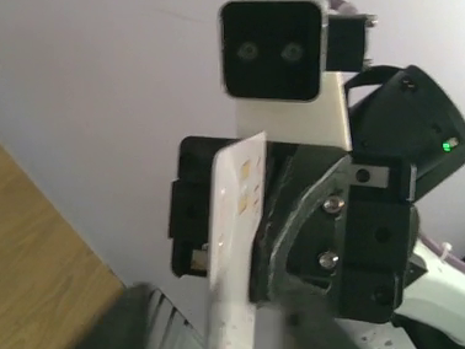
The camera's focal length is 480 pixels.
**Before approaching the white card, how far must I move horizontally and vertically to be lined up, in centimeters?**
right by 0.6 cm, then up by 1.9 cm

**By how much should the gripper move forward to bring its tips level with the white card, in centimeters?**
2.3 cm

